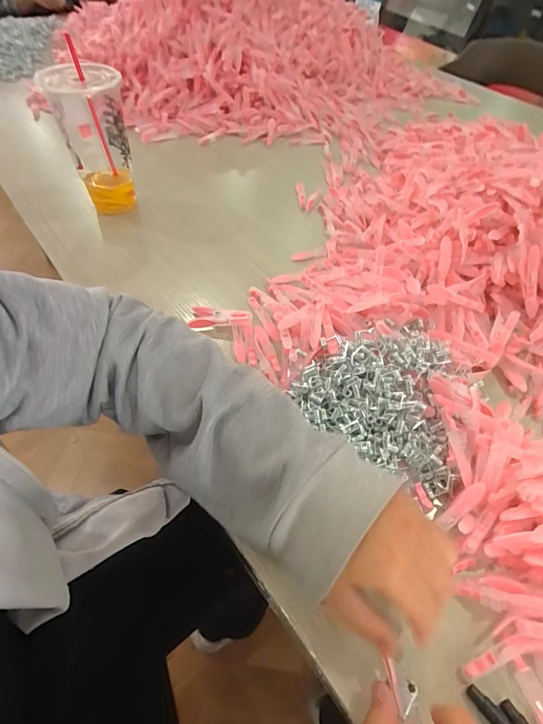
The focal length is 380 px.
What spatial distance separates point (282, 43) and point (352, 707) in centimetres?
128.4

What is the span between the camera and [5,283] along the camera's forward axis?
0.898ft

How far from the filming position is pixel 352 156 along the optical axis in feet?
2.54

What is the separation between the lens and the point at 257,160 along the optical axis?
0.76m

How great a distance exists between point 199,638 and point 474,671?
0.80 meters

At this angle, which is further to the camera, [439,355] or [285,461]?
[439,355]

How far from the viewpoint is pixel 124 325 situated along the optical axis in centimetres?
33.6

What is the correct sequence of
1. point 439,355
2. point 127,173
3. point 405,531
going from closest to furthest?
point 405,531 → point 439,355 → point 127,173

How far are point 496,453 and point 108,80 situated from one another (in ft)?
2.09

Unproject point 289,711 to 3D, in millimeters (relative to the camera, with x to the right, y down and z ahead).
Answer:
(41, 772, 835)

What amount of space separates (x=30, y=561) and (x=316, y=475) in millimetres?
262

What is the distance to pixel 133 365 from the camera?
326 mm

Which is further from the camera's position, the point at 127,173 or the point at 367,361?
the point at 127,173

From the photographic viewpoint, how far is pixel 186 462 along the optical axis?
1.003 ft

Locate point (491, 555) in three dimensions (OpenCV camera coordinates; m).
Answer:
(0.184, 0.162, 0.316)

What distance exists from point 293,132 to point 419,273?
53.3cm

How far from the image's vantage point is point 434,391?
38.9cm

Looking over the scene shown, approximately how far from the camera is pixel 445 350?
16.56 inches

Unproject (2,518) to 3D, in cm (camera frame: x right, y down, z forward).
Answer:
(-21.1, 12.2, 29.6)

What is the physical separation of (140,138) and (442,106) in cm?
78.1

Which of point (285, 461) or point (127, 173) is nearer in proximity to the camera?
point (285, 461)

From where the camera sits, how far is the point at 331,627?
29.5 cm

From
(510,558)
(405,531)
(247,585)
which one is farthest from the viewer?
(247,585)
